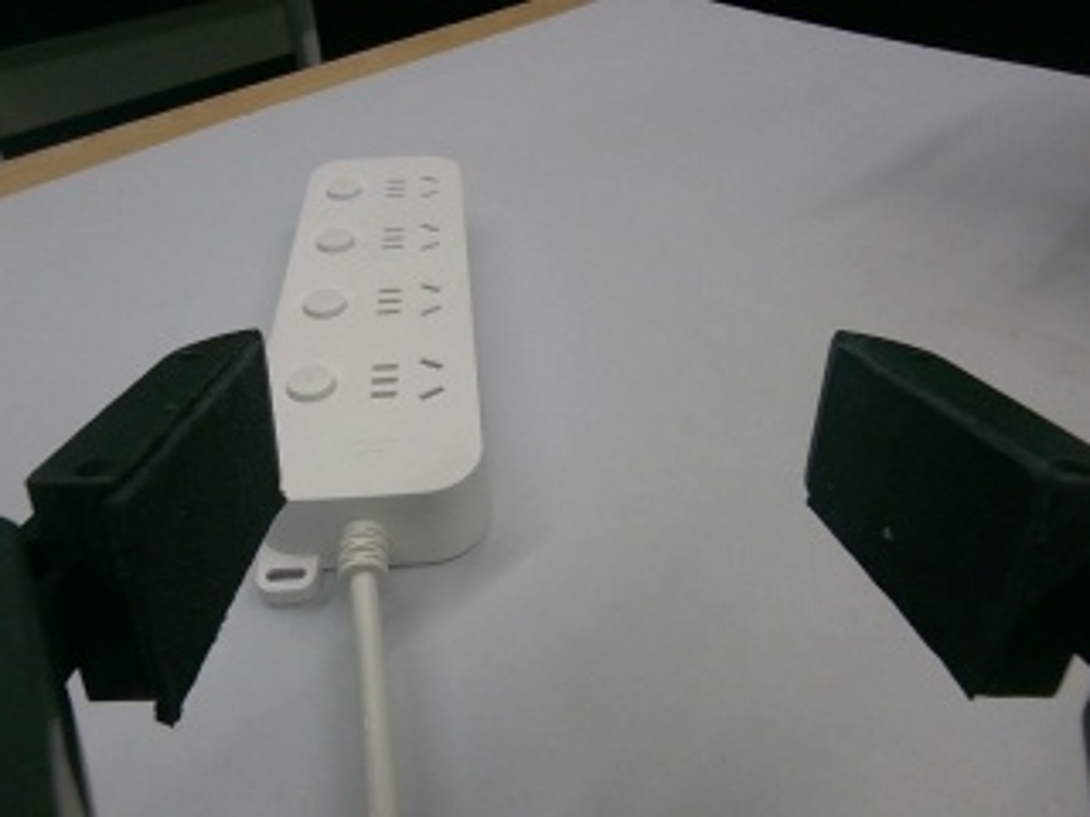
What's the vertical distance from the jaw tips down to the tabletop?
Approximately 110 millimetres

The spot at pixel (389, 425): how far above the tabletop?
Approximately 29 millimetres

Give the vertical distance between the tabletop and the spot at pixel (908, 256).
Approximately 0 millimetres

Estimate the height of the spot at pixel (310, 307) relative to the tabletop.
Approximately 31 millimetres

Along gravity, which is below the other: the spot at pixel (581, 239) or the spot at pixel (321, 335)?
The spot at pixel (581, 239)

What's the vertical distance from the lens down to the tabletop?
Approximately 180 millimetres

